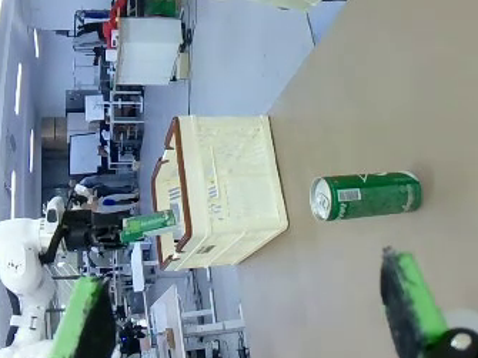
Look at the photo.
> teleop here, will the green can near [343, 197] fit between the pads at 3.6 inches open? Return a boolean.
true
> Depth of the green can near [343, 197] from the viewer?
~56.9 centimeters
